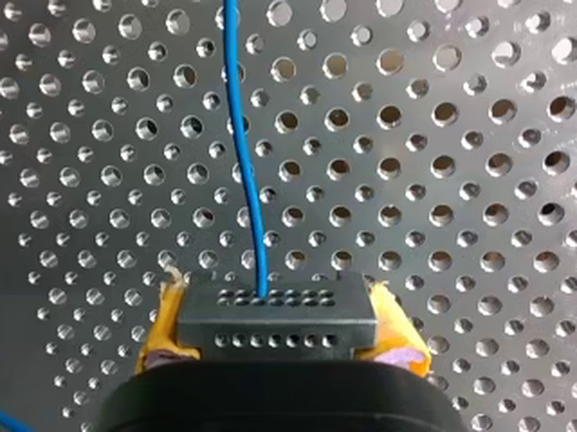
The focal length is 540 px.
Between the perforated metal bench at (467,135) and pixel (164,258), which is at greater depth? pixel (164,258)
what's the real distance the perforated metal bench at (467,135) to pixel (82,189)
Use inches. 6.5
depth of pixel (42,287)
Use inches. 10.3
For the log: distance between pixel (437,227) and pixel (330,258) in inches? 1.8
